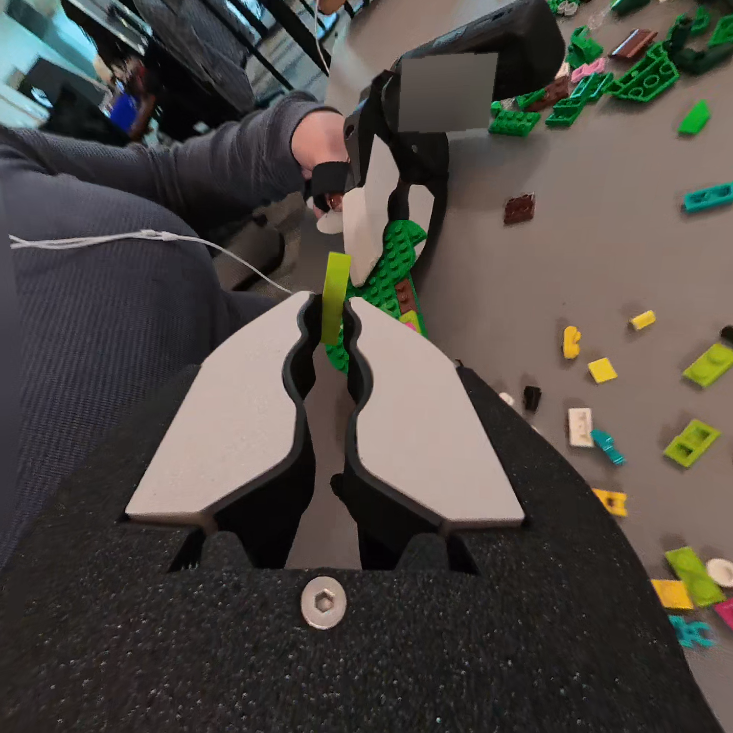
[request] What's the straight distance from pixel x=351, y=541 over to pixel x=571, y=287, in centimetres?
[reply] approx. 18.7 cm
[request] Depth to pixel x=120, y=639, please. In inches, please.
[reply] approx. 1.8 in
